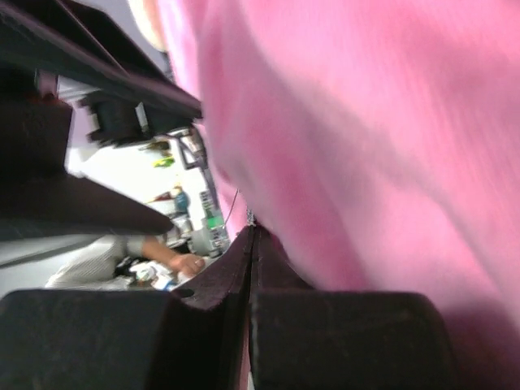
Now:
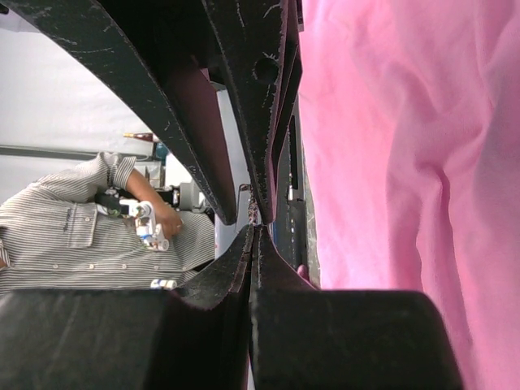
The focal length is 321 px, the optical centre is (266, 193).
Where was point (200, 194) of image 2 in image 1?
[211, 236]
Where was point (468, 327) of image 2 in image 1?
hidden
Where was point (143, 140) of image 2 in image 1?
[164, 201]
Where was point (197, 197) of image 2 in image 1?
[209, 240]
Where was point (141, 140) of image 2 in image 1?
[162, 200]
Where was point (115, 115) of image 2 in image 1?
[133, 185]
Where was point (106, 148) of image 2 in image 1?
hidden
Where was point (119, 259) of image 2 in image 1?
hidden
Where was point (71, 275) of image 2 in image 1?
hidden
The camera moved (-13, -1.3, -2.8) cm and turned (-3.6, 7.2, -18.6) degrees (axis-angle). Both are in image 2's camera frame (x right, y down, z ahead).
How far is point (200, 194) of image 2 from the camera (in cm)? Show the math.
Match in image 1: (211, 236)
Lens distortion: small
Without the rotation = (211, 236) rotated by (3.6, -7.2, 18.6) degrees = (161, 190)
Parallax in x = 161 - 200 = -39 px
Pixels from centre = 161 - 266 = -105 px
Depth = (focal length * move right - pixels from centre * move ahead) / parallax = (321 * (-13) - (-105) * (-2.8)) / (-39) = (-4173 - 294) / (-39) = -4467 / (-39) = 114.5 cm
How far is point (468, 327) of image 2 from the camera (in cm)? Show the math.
Match in image 1: hidden, so can't triangulate
Estimated depth: about 17.2 cm
